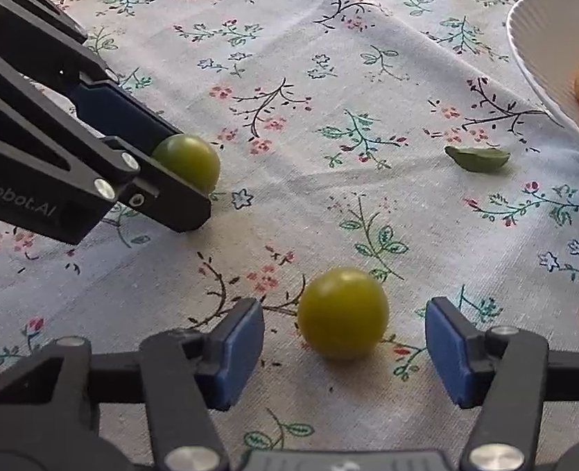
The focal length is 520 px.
> Is the point at column 173, row 195 less than 300 mm out from the lens?
Yep
> From where this photo was taken, how far away is the loose leaf at column 478, row 159? Roughly is fine.
220 mm
> Guess how far the white ribbed bowl at column 548, row 24 is from the lens. Roughly is fine.
238 mm
> The white ribbed bowl at column 548, row 24 to the loose leaf at column 478, row 159, how far? Roughly is fine.
98 mm
